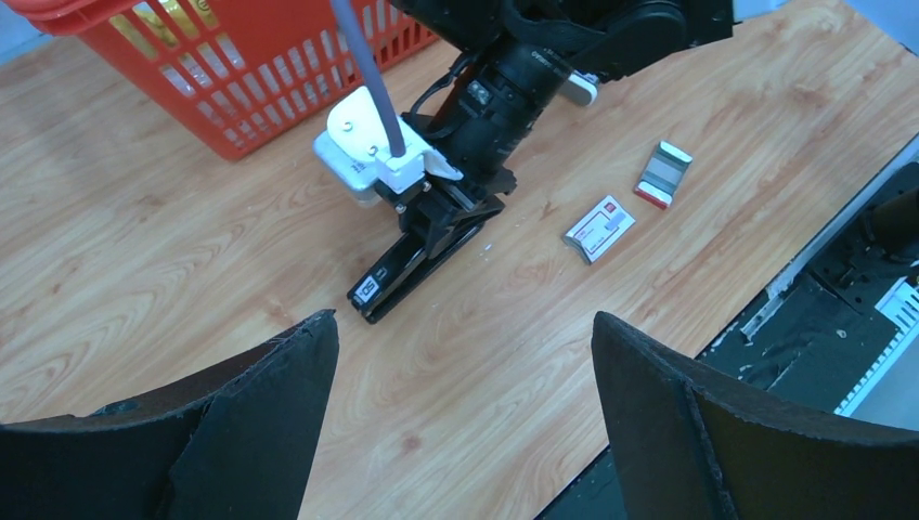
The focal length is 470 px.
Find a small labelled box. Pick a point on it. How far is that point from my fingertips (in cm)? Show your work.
Where the fingertips would meet: pixel (463, 319), depth ≈ 14.9 cm
Small labelled box: pixel (604, 224), depth ≈ 47.3 cm
Ahead = object depth - fingertip depth = 47.3 - 14.9 = 32.4 cm
Right of the fingertips ≈ 13.9 cm
Down from the fingertips ≈ -5.7 cm
Distance = √(ahead² + right² + down²) = √(32.4² + 13.9² + (-5.7)²) = 35.7 cm
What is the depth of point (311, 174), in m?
0.48
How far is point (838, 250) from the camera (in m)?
0.48
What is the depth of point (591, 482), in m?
0.41
